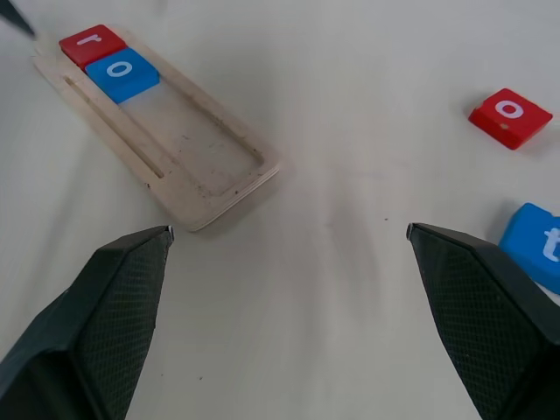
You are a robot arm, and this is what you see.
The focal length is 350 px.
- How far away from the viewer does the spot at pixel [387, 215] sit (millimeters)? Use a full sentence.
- In this image, the depth of the spot at pixel [387, 215] is roughly 162 mm.
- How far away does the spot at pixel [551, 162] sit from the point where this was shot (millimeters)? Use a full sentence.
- The range from the camera to the spot at pixel [551, 162] is 173 mm.
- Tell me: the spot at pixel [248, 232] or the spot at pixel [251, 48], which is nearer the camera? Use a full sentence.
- From the camera's viewpoint, the closer of the spot at pixel [248, 232] and the spot at pixel [251, 48] is the spot at pixel [248, 232].
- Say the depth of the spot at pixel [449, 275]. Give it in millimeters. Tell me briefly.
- The depth of the spot at pixel [449, 275] is 81 mm.
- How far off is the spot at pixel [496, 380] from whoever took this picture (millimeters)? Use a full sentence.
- The photo places the spot at pixel [496, 380] at a depth of 64 mm.
